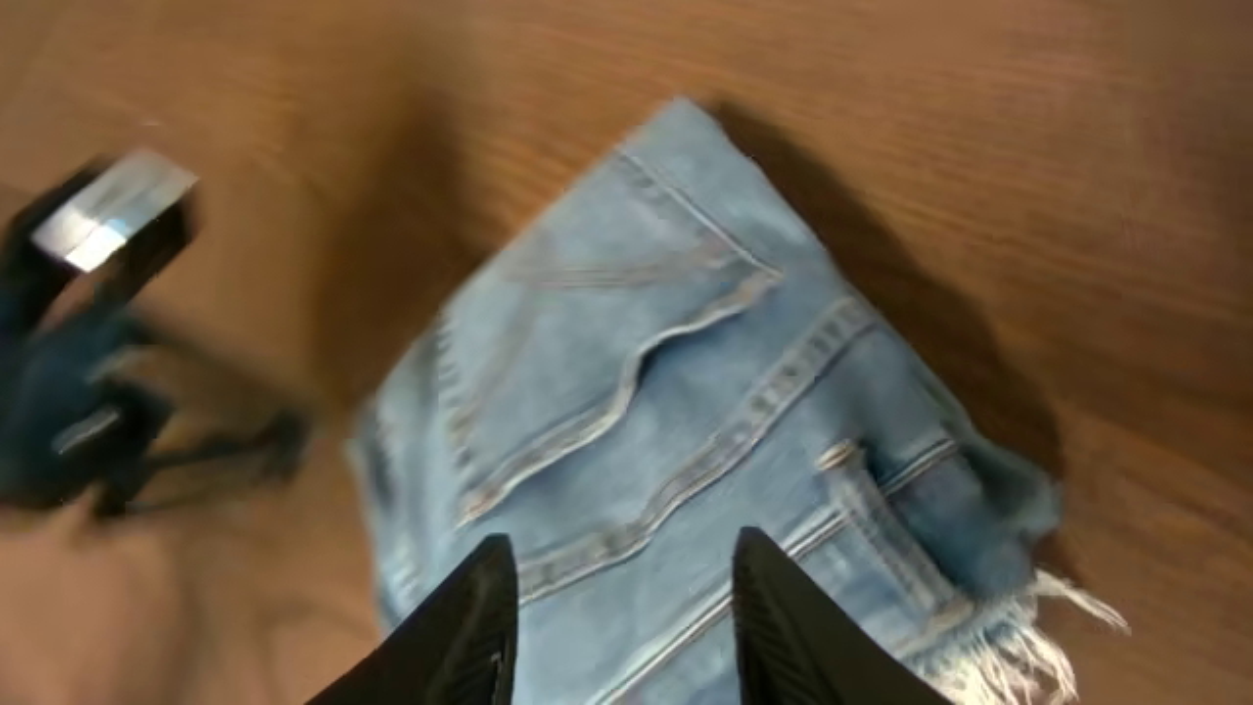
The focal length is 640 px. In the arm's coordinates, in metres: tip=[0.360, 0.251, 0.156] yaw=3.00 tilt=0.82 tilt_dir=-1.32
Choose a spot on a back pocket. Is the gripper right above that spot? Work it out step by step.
Back pocket: at (623, 273)
Where the gripper would land: (785, 567)
Gap right in the picture ≈ -0.047 m
Gap up in the picture ≈ 0.107 m
Picture right, in the arm's axes = (cos(yaw), sin(yaw)) = (cos(3.00), sin(3.00)) = (-0.990, 0.141)
Picture up, in the arm's axes = (-sin(yaw), cos(yaw)) = (-0.141, -0.990)
Move = gap right × picture right + gap up × picture up = -0.047 × (-0.990, 0.141) + 0.107 × (-0.141, -0.990) = (0.031, -0.113) m
Target = tip + move = (0.360, 0.251) + (0.031, -0.113) = (0.391, 0.138) m
Distance to move = √(0.031² + (-0.113)²) = 0.117 m
Lined up (within 0.02 m)? 0.117 ≥ 0.02, so no
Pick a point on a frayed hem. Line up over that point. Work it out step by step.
Frayed hem: at (1003, 666)
Where the gripper would land: (785, 567)
Gap right in the picture ≈ 0.068 m
Gap up in the picture ≈ -0.030 m
Picture right, in the arm's axes = (cos(yaw), sin(yaw)) = (cos(3.00), sin(3.00)) = (-0.990, 0.141)
Picture up, in the arm's axes = (-sin(yaw), cos(yaw)) = (-0.141, -0.990)
Move = gap right × picture right + gap up × picture up = 0.068 × (-0.990, 0.141) + (-0.030) × (-0.141, -0.990) = (-0.063, 0.039) m
Target = tip + move = (0.360, 0.251) + (-0.063, 0.039) = (0.297, 0.290) m
Distance to move = √((-0.063)² + 0.039²) = 0.074 m
Lined up before the move (within 0.02 m)? 0.074 ≥ 0.02, so no
